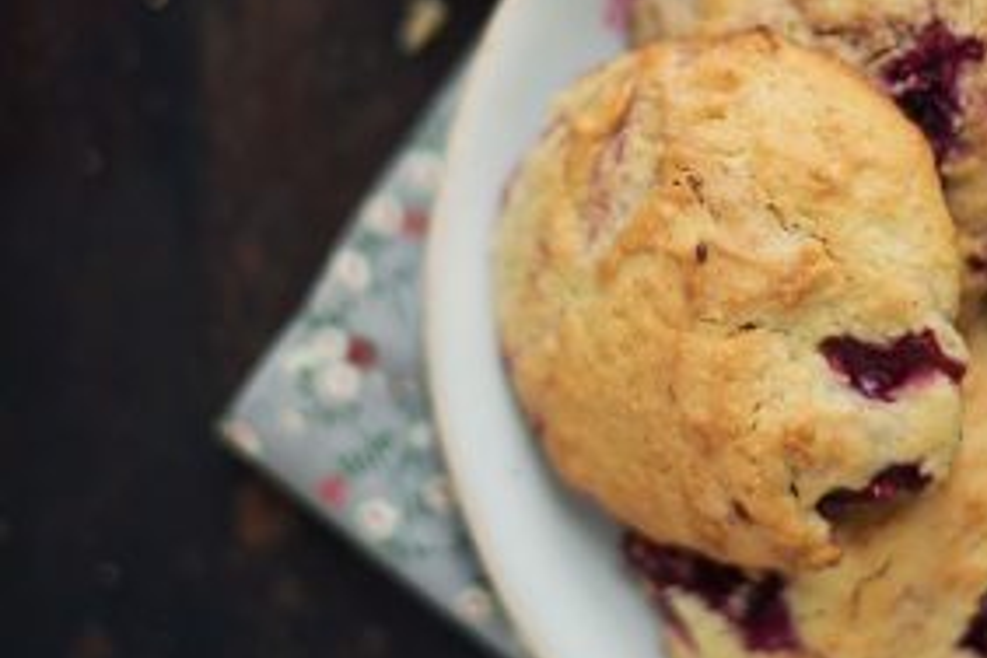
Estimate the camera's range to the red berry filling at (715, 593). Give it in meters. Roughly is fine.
I'd estimate 0.46 m.
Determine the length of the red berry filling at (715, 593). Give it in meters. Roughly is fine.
Probably 0.03 m.
